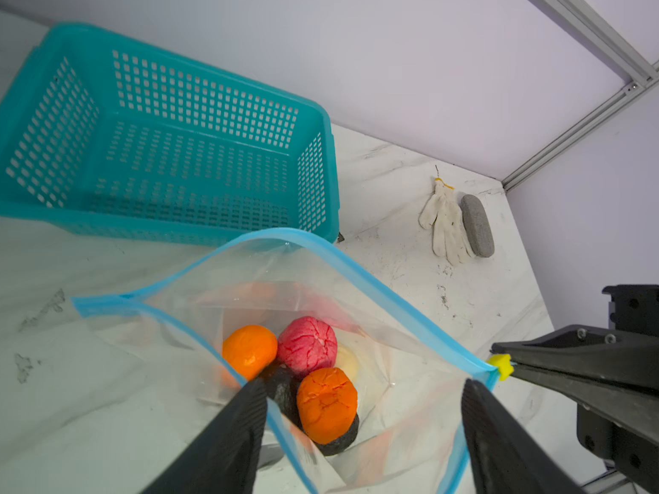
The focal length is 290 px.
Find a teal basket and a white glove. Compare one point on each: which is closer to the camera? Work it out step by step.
Teal basket: pixel (132, 142), depth ≈ 42.7 cm
White glove: pixel (441, 213), depth ≈ 67.8 cm
Depths: 42.7 < 67.8
Closer to the camera: teal basket
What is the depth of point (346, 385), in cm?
30.5
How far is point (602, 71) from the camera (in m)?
0.65
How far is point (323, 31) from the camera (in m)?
0.52
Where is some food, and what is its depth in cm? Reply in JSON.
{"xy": [308, 342], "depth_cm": 32.6}
